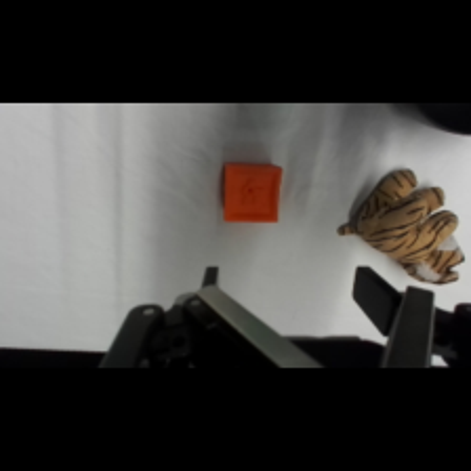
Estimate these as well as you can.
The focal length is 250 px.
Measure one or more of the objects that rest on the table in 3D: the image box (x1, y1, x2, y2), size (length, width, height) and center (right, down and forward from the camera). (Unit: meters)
- tiger plush toy: [339, 170, 465, 284]; [0.122, 0.096, 0.074]; [0.208, -0.008, 0.288] m

